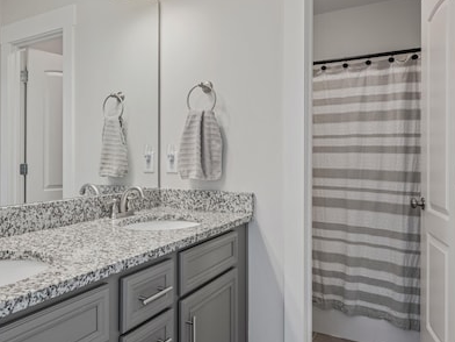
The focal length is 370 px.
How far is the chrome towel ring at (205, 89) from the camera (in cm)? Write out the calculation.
Opposite edges: (186, 98), (217, 98)
Actual span: about 16.0 cm
Span in pixels = 217 - 186 = 31 px
Depth = focal length * actual span / span in pixels = 370 * 16.0 / 31 = 191.0 cm
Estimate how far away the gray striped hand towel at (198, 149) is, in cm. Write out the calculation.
Opposite edges: (204, 110), (199, 180)
Actual span: about 34.9 cm
Span in pixels = sqrt((204 - 199)^2 + (180 - 110)^2) = 70 px
Depth = focal length * actual span / span in pixels = 370 * 34.9 / 70 = 184.5 cm
